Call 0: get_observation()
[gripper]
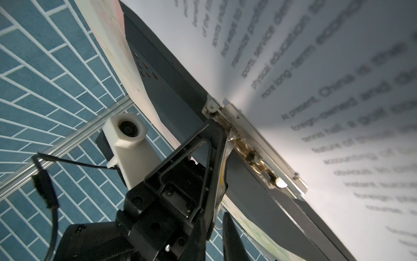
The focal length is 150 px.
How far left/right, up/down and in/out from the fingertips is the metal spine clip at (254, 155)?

Estimate: 34 millimeters right, 27 millimeters up and 28 millimeters forward.

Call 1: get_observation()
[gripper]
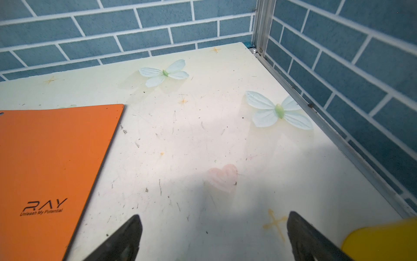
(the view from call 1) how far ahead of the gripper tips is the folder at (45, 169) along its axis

Estimated 91 millimeters.

